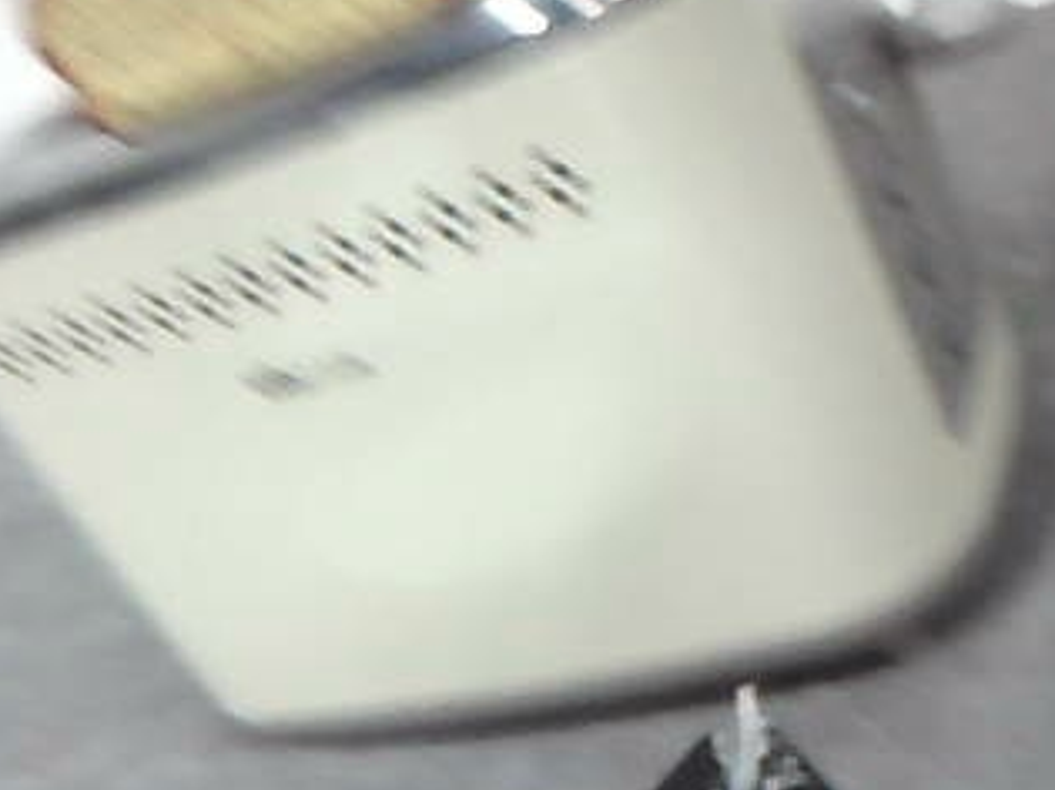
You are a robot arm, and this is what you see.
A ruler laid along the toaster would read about 243 mm.
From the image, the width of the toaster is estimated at 170 mm.
